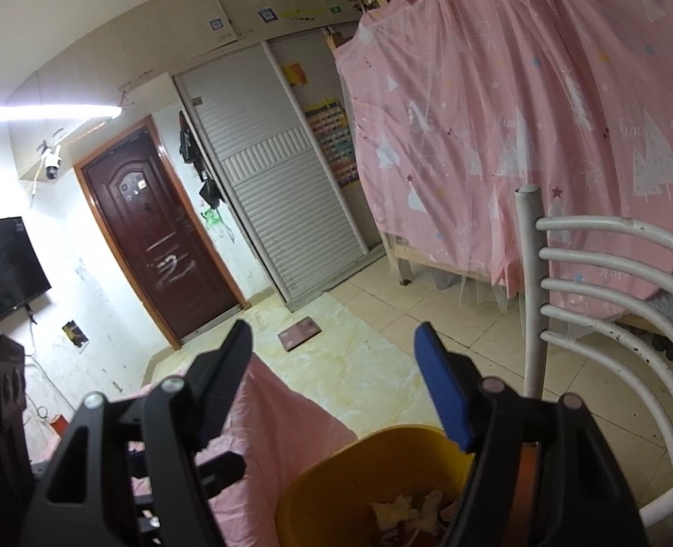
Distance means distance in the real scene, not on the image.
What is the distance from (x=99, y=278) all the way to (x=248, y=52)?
237.6 cm

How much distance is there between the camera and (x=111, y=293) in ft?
7.179

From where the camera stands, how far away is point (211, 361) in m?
0.087

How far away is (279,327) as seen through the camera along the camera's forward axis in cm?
215.6

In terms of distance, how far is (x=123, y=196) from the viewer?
7.088ft

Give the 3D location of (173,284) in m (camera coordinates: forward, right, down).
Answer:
(2.500, -1.551, 0.121)

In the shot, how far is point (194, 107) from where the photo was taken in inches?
65.59

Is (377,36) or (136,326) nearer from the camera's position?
(377,36)

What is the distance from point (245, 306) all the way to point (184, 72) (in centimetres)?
211.9

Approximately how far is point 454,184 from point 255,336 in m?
1.741

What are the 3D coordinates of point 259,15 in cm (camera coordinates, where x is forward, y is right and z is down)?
(159.3, -60.6, -202.2)

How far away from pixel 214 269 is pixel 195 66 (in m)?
1.818

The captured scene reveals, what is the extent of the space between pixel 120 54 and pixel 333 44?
1605 millimetres

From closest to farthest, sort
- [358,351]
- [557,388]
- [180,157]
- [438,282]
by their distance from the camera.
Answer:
[557,388]
[358,351]
[438,282]
[180,157]

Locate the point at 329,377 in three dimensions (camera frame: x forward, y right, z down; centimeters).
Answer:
(143.5, -3.4, 52.7)

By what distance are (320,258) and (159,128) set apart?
6.173 feet

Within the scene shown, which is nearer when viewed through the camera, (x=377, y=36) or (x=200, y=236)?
(x=377, y=36)

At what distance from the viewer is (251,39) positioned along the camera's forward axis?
5.382ft

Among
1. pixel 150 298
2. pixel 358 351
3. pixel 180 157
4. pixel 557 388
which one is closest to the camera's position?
pixel 557 388

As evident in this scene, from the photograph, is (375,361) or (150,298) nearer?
(375,361)

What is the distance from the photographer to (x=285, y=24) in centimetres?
170.0

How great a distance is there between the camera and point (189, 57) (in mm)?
1496

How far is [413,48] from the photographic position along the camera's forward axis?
944 millimetres
